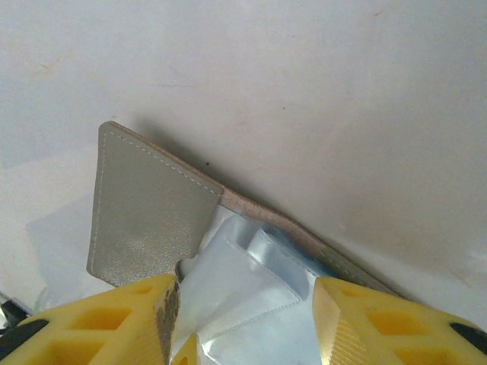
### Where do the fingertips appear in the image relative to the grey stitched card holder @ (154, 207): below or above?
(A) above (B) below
(B) below

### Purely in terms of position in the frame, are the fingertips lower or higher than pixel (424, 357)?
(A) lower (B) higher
(B) higher

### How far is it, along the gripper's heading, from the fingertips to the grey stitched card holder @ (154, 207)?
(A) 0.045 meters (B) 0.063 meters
(A) 0.045 meters

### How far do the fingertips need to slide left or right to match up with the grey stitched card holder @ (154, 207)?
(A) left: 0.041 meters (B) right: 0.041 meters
(A) left: 0.041 meters

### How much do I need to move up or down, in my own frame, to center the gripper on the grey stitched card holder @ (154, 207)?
up: 0.003 meters

